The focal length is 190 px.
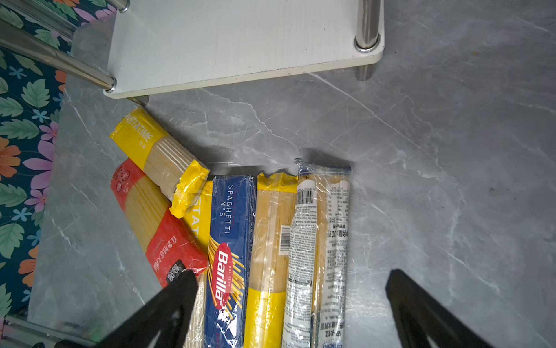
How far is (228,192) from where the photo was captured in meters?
0.304

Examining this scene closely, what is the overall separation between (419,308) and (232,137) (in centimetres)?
33.8

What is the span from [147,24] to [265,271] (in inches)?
18.22

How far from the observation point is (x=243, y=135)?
1.149ft

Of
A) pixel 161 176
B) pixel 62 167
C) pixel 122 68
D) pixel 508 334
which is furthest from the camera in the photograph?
pixel 62 167

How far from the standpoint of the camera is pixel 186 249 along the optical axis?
0.298 m

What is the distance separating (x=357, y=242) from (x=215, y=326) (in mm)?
228

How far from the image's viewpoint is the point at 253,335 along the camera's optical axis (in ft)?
0.849

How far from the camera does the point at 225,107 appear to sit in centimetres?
37.0

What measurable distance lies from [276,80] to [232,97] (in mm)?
90

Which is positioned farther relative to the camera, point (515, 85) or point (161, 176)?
point (161, 176)

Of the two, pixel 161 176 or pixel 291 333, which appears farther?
pixel 161 176

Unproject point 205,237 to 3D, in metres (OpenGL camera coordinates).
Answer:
(-0.136, -0.104, -0.314)

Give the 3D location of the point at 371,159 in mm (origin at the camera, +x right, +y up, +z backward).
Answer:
(117, 11, -283)

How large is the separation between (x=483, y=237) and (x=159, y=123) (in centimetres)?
56.9

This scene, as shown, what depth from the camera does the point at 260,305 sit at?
26.4 cm

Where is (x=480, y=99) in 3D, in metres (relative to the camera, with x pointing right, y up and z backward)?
(0.248, 0.083, -0.255)

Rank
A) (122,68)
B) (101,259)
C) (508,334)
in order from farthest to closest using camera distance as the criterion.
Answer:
(101,259) > (122,68) > (508,334)

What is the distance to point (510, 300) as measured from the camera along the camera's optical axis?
0.721 ft

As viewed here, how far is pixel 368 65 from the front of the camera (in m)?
0.267

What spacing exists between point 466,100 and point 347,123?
0.502 ft

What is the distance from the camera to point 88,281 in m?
0.411

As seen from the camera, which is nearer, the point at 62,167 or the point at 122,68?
the point at 122,68
